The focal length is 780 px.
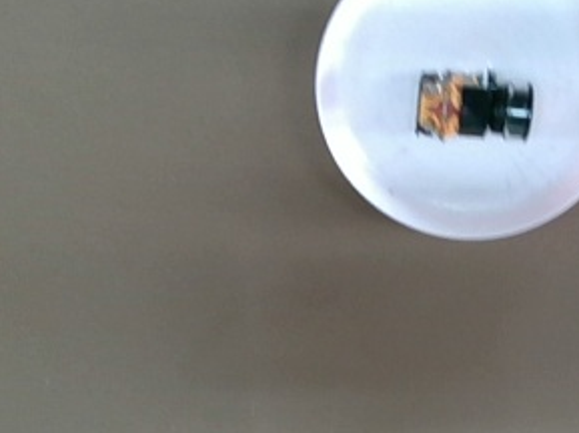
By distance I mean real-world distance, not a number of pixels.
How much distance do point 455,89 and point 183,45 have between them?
16.5 centimetres

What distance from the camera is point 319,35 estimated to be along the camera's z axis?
1.516 feet

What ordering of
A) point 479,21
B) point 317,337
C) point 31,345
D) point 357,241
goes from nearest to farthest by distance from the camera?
point 479,21 < point 357,241 < point 317,337 < point 31,345

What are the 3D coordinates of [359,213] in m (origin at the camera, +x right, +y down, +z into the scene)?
(0.046, -0.002, 0.502)

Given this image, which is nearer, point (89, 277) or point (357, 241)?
point (357, 241)

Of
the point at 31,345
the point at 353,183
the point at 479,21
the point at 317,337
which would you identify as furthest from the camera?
the point at 31,345

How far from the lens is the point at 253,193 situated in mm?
508

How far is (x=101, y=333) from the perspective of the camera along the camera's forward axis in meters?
0.57

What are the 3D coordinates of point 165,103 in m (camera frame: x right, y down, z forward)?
(-0.074, -0.069, 0.493)

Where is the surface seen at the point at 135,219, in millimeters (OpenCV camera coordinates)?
(-98, 2, 528)

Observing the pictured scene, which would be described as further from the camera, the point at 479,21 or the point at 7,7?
the point at 7,7

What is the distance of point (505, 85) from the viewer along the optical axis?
0.45 m

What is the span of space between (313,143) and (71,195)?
162 mm

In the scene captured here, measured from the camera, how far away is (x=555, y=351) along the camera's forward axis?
520 millimetres

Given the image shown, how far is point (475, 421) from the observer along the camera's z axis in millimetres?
552

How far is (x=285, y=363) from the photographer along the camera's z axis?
55.5 centimetres

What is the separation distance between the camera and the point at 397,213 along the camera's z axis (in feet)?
1.58

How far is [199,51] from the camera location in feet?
1.57

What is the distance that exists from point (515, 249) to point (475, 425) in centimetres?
14.5

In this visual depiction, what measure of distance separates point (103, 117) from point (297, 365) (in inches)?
8.32

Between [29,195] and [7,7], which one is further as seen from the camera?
[29,195]

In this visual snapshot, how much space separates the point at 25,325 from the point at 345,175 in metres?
0.26

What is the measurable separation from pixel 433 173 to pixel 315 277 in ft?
0.36
